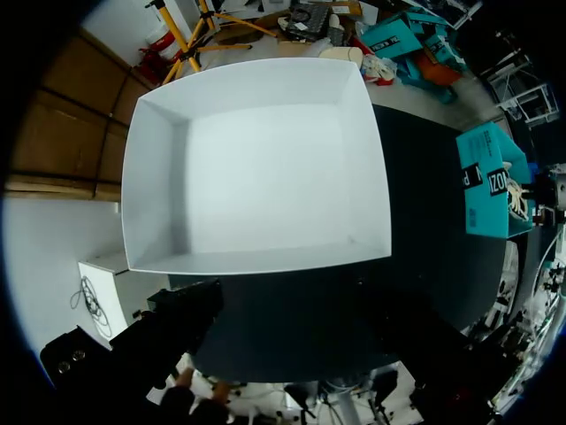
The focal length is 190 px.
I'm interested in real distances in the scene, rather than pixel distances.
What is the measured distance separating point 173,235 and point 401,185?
19.59 inches

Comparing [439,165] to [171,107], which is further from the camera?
[439,165]

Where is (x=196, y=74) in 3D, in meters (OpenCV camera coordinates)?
(-0.141, -0.220, 0.200)

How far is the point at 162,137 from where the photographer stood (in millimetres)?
298

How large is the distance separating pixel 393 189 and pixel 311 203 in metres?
0.180

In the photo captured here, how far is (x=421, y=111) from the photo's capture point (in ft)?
3.685

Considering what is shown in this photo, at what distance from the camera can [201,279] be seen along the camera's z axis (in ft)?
1.127

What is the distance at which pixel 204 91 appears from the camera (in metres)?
0.250

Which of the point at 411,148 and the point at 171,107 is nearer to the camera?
the point at 171,107

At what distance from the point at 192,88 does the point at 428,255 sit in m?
0.601

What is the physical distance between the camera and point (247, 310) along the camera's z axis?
1.137ft

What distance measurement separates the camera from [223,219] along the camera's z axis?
343 mm

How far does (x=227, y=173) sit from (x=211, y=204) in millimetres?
66

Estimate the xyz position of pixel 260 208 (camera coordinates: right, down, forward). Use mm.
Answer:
(-51, -16, 344)

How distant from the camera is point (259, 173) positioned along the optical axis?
34.2 cm

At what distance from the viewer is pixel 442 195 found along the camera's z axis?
349 millimetres

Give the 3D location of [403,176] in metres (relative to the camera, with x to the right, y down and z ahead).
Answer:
(0.254, -0.089, 0.347)

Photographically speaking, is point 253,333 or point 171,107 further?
point 253,333

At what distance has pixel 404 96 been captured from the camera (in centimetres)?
111.8

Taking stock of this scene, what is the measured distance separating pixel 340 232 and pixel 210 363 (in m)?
0.466

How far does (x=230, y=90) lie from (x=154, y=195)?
0.238 m
